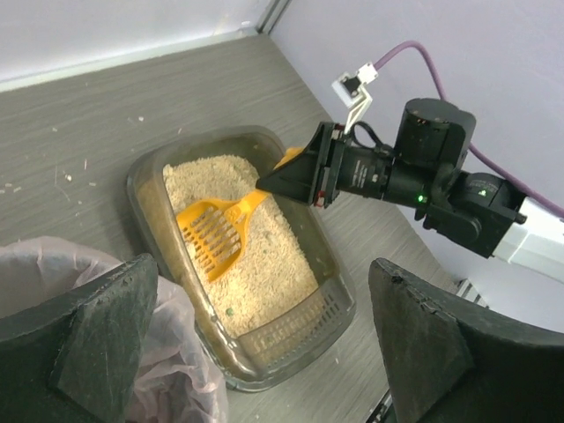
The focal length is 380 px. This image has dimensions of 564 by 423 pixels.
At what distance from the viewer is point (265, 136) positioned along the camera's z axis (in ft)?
1.91

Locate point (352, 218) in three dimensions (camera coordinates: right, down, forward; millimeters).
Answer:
(136, 15, 751)

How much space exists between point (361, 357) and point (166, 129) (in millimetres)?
496

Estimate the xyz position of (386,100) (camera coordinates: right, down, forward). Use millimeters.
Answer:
(211, -225, 782)

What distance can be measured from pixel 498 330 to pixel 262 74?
0.79 meters

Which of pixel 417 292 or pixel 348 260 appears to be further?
pixel 348 260

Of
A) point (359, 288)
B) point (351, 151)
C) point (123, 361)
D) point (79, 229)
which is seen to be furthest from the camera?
point (359, 288)

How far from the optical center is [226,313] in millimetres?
528

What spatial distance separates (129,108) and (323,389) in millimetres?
535

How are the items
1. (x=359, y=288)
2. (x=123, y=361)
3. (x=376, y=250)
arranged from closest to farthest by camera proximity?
1. (x=123, y=361)
2. (x=359, y=288)
3. (x=376, y=250)

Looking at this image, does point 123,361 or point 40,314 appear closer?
point 40,314

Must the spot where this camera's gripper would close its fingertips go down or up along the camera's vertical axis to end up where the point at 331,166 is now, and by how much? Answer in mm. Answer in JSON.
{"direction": "up", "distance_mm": 70}

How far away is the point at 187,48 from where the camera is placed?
725mm

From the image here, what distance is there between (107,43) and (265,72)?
319mm

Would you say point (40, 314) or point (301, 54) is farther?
point (301, 54)

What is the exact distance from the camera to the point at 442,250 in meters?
0.83

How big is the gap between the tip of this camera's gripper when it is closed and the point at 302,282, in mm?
476

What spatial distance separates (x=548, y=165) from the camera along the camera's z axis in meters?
0.65

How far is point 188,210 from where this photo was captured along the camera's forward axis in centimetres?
54.8

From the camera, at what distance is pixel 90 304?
3.58 inches

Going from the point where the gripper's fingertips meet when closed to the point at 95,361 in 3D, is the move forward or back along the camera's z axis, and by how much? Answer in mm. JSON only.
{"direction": "back", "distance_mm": 56}

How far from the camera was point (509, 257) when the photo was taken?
0.39 m

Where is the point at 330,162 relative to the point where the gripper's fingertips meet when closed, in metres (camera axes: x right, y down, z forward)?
(0.062, -0.075, 0.289)

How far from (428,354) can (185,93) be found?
0.67 m

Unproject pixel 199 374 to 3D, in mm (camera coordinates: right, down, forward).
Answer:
(-53, 105, 240)

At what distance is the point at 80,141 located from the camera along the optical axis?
54.2 cm
